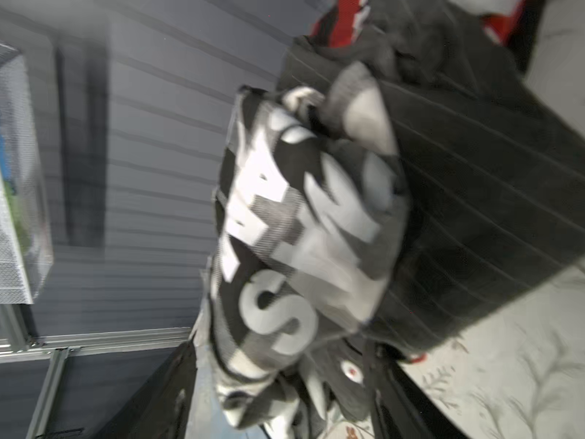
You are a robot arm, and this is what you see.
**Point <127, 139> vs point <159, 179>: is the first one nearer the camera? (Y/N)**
Y

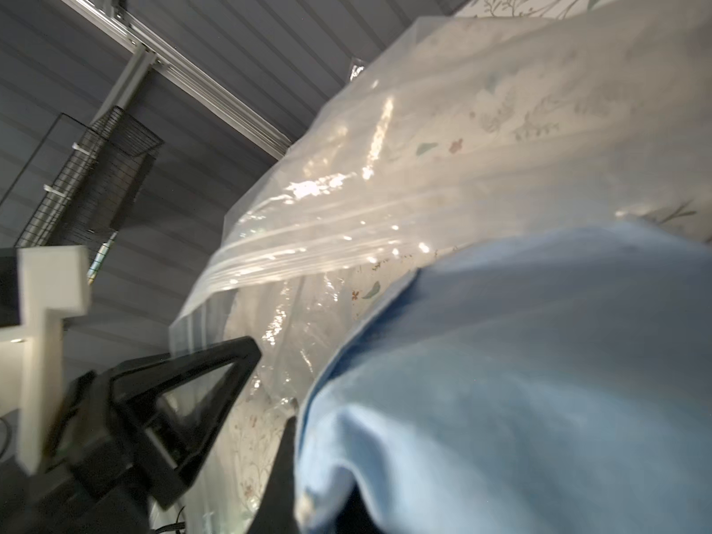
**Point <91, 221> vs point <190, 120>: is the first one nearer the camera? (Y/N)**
Y

